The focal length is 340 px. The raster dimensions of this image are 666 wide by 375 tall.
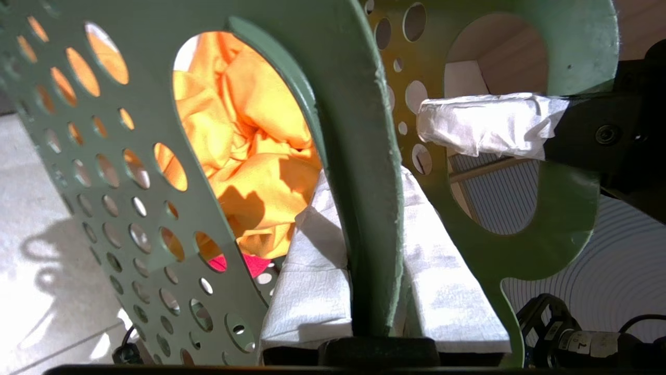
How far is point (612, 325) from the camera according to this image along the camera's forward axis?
71.5 centimetres

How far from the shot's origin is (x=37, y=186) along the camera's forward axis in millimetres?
592

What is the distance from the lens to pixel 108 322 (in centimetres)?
59.4

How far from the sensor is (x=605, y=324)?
72.5cm
